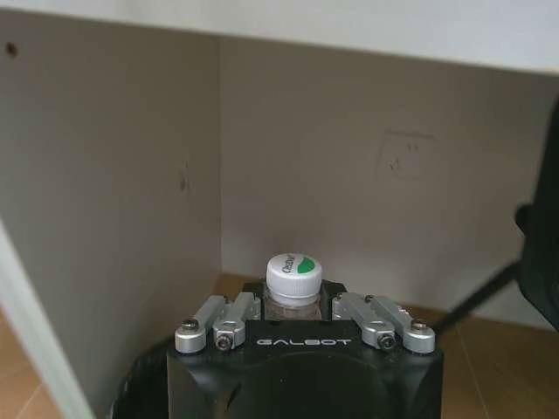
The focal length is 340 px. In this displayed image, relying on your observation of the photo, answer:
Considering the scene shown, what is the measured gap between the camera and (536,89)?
0.51 meters

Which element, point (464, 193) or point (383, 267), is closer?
point (464, 193)

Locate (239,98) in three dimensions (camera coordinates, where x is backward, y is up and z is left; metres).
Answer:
(-0.556, 0.187, 0.058)

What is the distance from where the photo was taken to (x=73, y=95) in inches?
9.69

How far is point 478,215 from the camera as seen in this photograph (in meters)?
0.59

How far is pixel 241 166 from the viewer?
614 mm

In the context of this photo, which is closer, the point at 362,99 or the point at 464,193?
the point at 362,99

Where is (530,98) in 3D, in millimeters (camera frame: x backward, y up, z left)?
(-512, 173, -385)

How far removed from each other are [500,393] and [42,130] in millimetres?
727

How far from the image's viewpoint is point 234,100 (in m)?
0.56

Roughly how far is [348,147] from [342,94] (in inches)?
3.31

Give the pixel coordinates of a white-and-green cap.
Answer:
[293, 274]

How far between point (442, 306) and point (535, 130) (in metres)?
0.37

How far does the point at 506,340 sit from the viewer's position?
660mm

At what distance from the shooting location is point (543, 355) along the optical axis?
2.068 ft

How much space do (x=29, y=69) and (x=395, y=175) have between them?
512 mm

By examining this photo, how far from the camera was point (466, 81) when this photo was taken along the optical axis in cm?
50.8

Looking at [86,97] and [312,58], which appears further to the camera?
[312,58]
